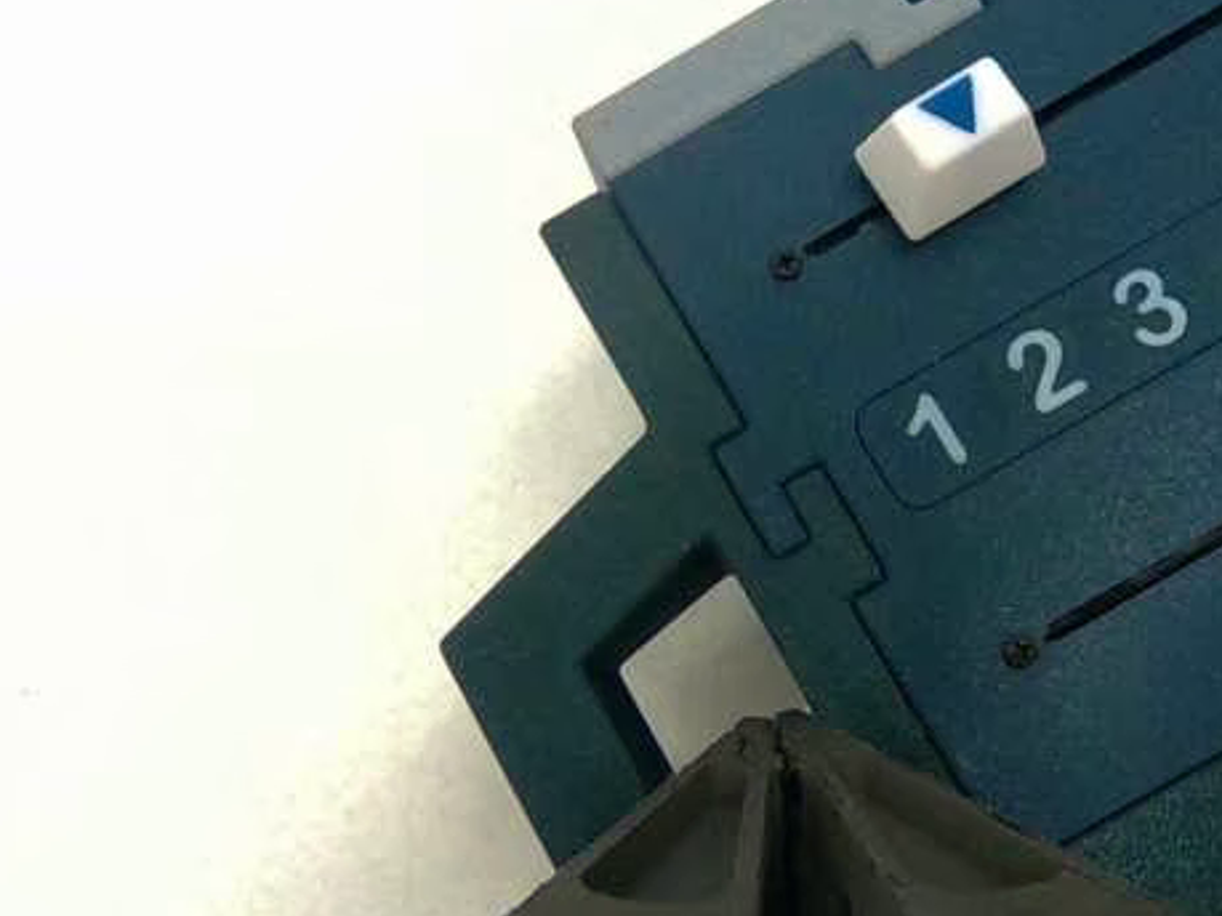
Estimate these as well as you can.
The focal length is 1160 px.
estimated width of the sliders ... 0.019m
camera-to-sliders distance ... 0.132m
